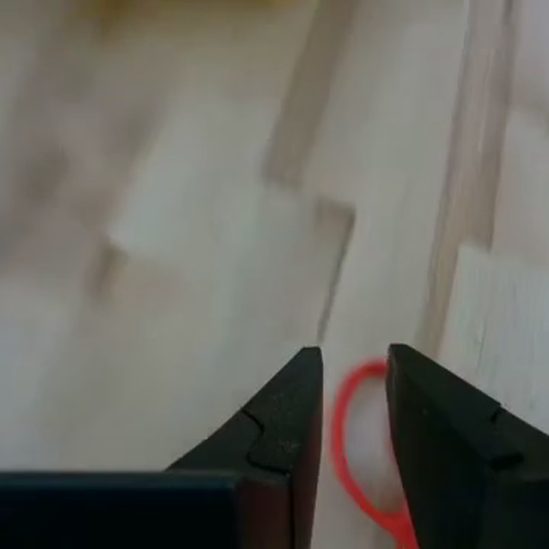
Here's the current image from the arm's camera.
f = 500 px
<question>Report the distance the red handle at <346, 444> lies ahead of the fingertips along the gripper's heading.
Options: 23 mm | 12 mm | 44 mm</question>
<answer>44 mm</answer>
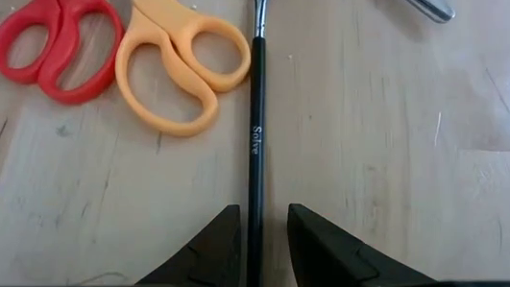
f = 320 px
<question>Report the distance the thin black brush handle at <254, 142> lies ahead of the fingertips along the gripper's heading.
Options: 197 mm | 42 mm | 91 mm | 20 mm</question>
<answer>20 mm</answer>
